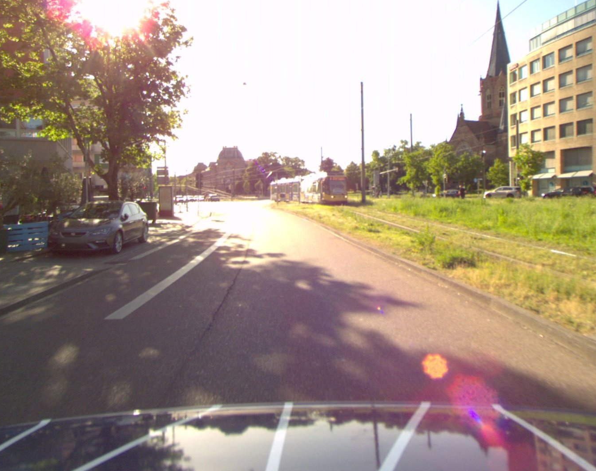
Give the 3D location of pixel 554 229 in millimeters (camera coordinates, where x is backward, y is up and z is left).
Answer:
(-12080, 226, -7507)

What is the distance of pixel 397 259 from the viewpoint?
29.3 feet

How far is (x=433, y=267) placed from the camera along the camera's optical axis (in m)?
7.78

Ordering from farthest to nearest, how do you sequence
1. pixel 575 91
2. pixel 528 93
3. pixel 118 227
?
1. pixel 528 93
2. pixel 575 91
3. pixel 118 227

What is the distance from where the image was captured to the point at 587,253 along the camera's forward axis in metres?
9.01

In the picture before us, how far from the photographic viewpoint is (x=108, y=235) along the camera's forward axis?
10.7m

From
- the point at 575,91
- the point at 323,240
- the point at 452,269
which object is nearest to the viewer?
the point at 452,269

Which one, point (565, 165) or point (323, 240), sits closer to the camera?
point (323, 240)

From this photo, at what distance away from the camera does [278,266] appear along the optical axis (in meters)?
9.12

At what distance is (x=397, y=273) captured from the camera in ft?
25.8

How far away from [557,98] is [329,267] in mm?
62964

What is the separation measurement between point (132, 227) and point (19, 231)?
10.4ft

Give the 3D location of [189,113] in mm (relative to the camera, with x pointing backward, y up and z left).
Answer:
(-22094, 6875, 6134)

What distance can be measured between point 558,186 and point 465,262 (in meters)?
61.3

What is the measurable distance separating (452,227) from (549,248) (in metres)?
5.87

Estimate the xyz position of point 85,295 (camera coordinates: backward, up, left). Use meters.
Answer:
(-7.12, -1.03, 3.73)

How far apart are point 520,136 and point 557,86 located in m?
8.12

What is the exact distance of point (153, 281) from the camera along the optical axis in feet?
26.4

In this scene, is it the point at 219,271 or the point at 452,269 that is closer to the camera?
the point at 452,269

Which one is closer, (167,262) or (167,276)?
(167,276)

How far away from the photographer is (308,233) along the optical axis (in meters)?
15.6

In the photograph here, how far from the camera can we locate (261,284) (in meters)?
7.46

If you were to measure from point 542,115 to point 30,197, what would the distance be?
67.3 metres
